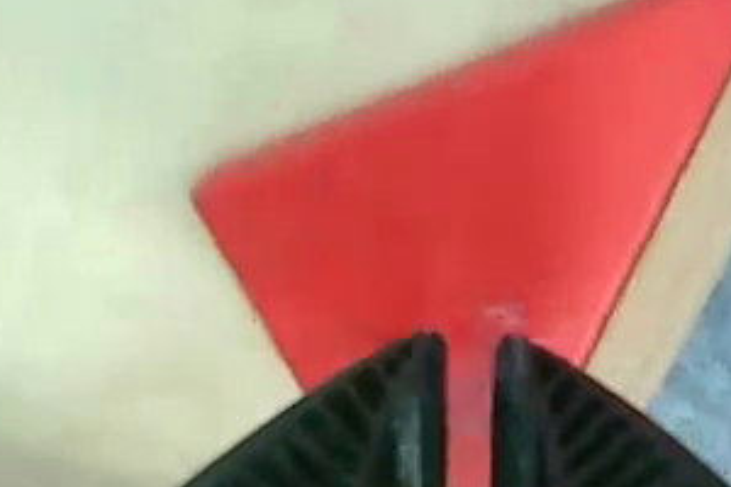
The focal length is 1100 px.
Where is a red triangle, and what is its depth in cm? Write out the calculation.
Position in the image: (490, 166)
Opposite edges: (298, 134), (621, 294)
Apparent span = √((621 − 298)² + (294 − 134)²) = 360 px
Real span ≈ 4.0 cm
Distance = focal length × real span / apparent span = 1100 × 4.0 / 360 = 12.2 cm
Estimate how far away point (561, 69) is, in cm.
11.4
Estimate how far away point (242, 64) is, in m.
0.122
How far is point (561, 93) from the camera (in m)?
0.115
